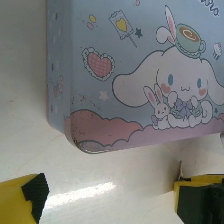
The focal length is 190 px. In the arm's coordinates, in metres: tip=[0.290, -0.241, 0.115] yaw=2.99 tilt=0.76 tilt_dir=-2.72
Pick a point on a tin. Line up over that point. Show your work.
Tin: at (144, 71)
Going straight down, the gripper lands at: (71, 146)
Offset right in the image ≈ 0.024 m
Offset up in the image ≈ 0.060 m
Image right, in the arm's axes = (cos(yaw), sin(yaw)) = (cos(2.99), sin(2.99)) = (-0.989, 0.151)
Image up, in the arm's axes = (-sin(yaw), cos(yaw)) = (-0.151, -0.989)
Move = offset right * image right + offset up * image up = 0.024 * (-0.989, 0.151) + 0.060 * (-0.151, -0.989) = (-0.033, -0.056) m
New position = tip + move = (0.290, -0.241) + (-0.033, -0.056) = (0.257, -0.297) m
Distance to move = sqrt((-0.033)^2 + (-0.056)^2) = 0.065 m
Lined up already (within 0.02 m)? 0.065 >= 0.02, so no
